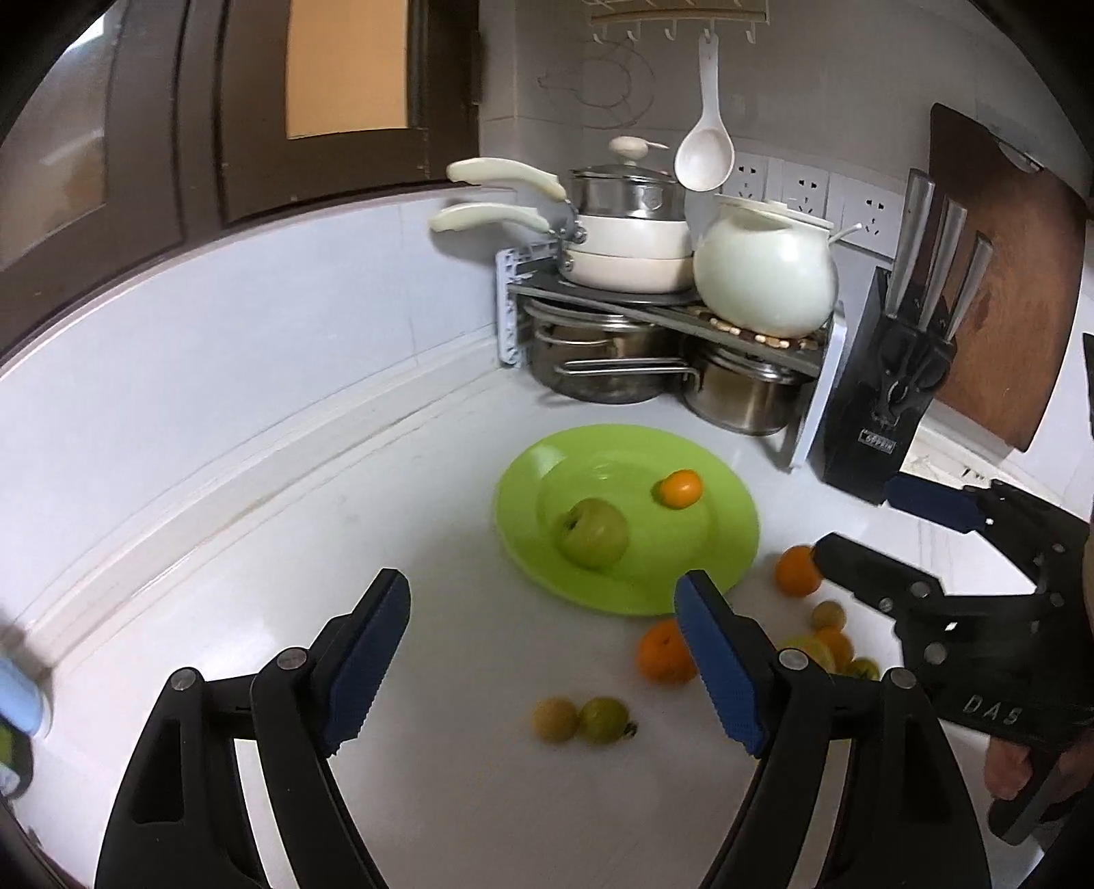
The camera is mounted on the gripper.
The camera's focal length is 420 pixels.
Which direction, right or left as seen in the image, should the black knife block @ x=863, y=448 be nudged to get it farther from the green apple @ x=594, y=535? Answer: Right
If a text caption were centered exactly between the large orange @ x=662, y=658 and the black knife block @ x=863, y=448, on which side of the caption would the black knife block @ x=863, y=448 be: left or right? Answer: Right
